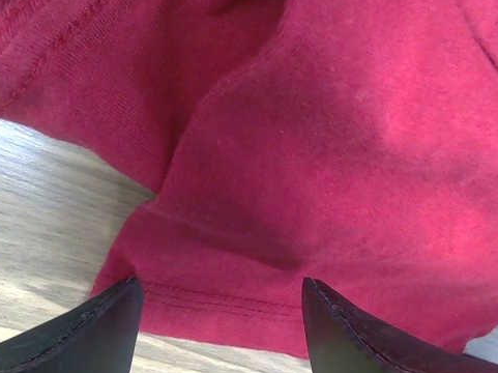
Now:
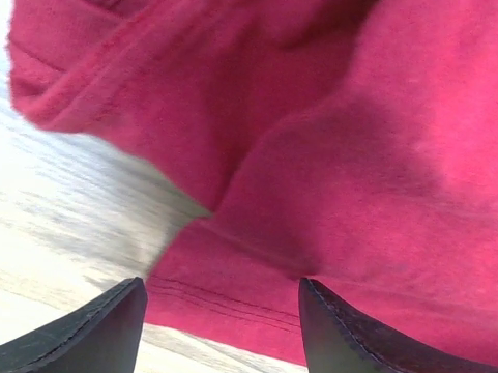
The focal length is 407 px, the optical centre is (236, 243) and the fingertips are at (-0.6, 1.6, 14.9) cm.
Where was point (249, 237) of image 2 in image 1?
[199, 220]
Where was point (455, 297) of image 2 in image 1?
[405, 257]
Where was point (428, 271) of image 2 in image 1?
[378, 233]
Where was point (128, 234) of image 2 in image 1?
[69, 232]
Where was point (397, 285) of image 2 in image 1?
[350, 251]
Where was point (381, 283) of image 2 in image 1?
[335, 251]
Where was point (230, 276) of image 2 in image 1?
[184, 265]
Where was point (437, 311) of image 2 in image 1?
[391, 275]
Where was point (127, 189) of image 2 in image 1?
[61, 182]
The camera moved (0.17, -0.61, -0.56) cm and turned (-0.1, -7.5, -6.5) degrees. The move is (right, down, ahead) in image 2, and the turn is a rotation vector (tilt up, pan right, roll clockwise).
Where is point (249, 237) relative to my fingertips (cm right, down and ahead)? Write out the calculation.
In image 1: (199, 220)
Lens distortion: small
Without the rotation = (199, 220) rotated by (0.1, 7.5, 6.5) degrees = (255, 218)
Disparity in y = 218 − 237 = -19 px
Pixels from centre = 218 − 243 = -25 px
Depth = (focal length × move down − pixels from centre × move ahead) / disparity = (407 × (-0.61) − (-25) × (-0.56)) / (-19) = (-248.27 − 14) / (-19) = -262.27 / (-19) = 13.8 cm
Right of the camera = (x − centre x) × depth / focal length = (249 − 236) × 13.8 / 407 = 0.4 cm
Down from the camera = (y − centre y) × depth / focal length = (237 − 243) × 13.8 / 407 = -0.2 cm
Offset = (right, down, depth) − fingertips = (0.4, -0.2, 13.8) − (-0.6, 1.6, 14.9) = (1.0, -1.8, -1.1) cm
Between the fingers? no
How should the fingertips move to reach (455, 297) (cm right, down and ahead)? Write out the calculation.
In image 1: (405, 257)
Lens distortion: small, but the shift is too small to rely on once the turn is undone
Depth ≈ 13.8 cm
Right of the camera = (x − centre x) × depth / focal length = (455 − 236) × 13.8 / 407 = 7.4 cm
Down from the camera = (y − centre y) × depth / focal length = (297 − 243) × 13.8 / 407 = 1.8 cm
Offset = (right, down, depth) − fingertips = (7.4, 1.8, 13.8) − (-0.6, 1.6, 14.9) = (8.0, 0.2, -1.1) cm
Between the fingers? no
